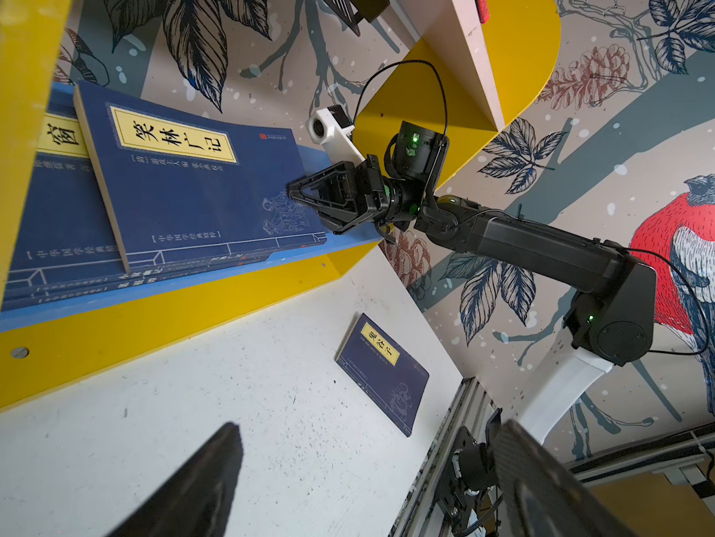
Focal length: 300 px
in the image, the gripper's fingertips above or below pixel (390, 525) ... Above.
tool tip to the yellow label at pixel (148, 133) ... 10.7 inches.
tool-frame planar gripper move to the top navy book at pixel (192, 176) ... 5.8 inches to the left, then 1.3 inches up.
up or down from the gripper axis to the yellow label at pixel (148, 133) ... Up.
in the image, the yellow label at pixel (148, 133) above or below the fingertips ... Above.
